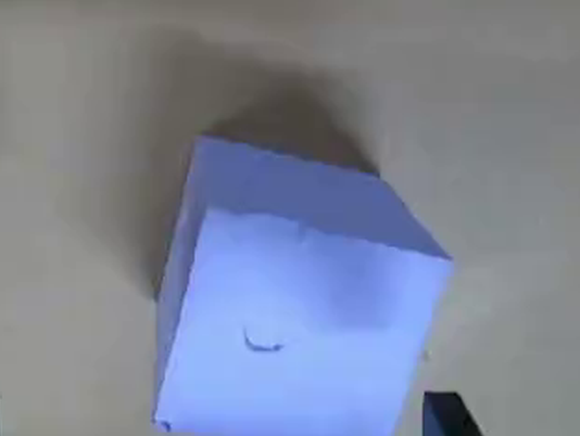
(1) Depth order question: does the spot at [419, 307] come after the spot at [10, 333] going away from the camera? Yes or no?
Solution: no
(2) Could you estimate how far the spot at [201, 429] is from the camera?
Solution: roughly 17.8 centimetres
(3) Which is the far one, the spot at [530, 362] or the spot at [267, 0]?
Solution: the spot at [530, 362]
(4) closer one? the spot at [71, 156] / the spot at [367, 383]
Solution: the spot at [367, 383]
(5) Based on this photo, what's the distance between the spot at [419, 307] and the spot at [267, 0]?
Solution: roughly 9.4 centimetres
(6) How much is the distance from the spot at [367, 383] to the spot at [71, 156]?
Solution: roughly 10.5 centimetres
